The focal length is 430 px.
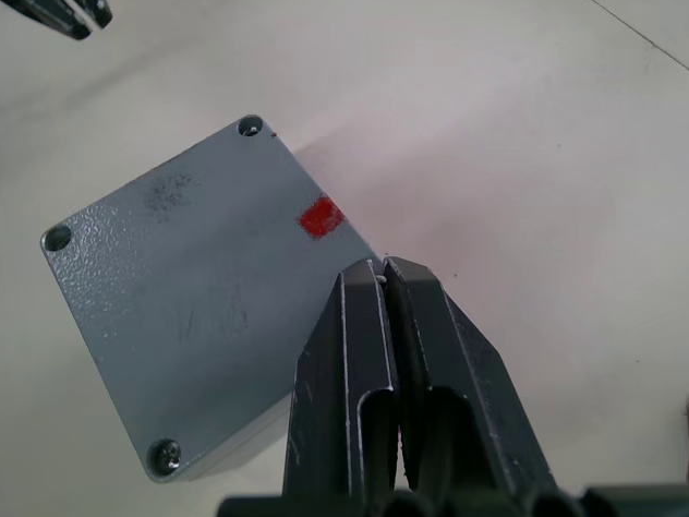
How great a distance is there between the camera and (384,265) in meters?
0.108

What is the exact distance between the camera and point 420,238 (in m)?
0.168

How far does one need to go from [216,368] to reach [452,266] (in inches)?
3.82

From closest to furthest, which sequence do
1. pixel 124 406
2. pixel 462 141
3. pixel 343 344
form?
pixel 343 344, pixel 124 406, pixel 462 141

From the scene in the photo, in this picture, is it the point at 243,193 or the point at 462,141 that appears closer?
the point at 243,193

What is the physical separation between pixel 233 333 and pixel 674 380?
14.1 cm

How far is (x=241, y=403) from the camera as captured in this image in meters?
0.095

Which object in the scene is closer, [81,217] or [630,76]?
[81,217]

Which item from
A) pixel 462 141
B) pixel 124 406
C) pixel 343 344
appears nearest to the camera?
pixel 343 344

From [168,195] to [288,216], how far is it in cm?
3.6

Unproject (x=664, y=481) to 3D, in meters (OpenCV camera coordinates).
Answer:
(0.097, 0.067, 0.127)

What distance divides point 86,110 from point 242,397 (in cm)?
19.6

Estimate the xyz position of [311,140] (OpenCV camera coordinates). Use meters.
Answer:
(-0.015, -0.054, 0.196)

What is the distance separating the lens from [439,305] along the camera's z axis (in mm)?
76

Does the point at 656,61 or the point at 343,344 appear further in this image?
the point at 656,61

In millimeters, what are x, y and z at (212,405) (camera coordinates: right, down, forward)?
(-30, 33, 95)

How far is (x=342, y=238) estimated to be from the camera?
0.366 feet

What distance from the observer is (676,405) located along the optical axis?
13.5 centimetres

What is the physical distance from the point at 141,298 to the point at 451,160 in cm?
13.3

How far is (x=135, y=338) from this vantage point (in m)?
0.102

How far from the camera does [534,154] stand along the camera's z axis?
179 millimetres

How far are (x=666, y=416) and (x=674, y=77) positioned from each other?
15.1 cm

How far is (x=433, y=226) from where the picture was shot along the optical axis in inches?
6.67
